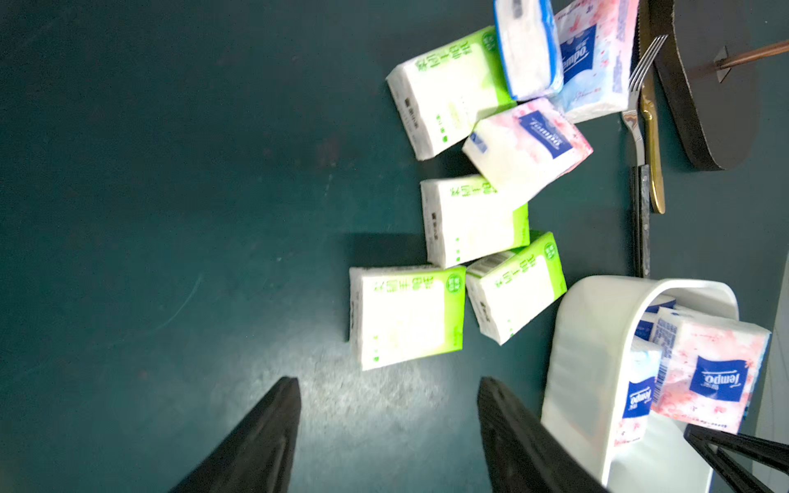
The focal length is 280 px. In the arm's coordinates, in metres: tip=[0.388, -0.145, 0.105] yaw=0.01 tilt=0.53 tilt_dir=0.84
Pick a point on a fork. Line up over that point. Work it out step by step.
Fork: pixel (639, 190)
Where the gripper would land: (340, 311)
Gap right in the image ≈ 0.295 m
Gap up in the image ≈ 0.079 m
Image right, in the arm's axes = (cos(yaw), sin(yaw)) = (cos(0.01), sin(0.01)) = (1.000, 0.010)
Image up, in the arm's axes = (-sin(yaw), cos(yaw)) = (-0.010, 1.000)
Move = gap right × image right + gap up × image up = 0.295 × (1.000, 0.010) + 0.079 × (-0.010, 1.000) = (0.294, 0.082) m
New position = tip + move = (0.388, -0.145) + (0.294, 0.082) = (0.682, -0.063) m
Length of the move = √(0.294² + 0.082²) = 0.305 m
Lined up before moving (within 0.02 m)? 0.305 ≥ 0.02, so no
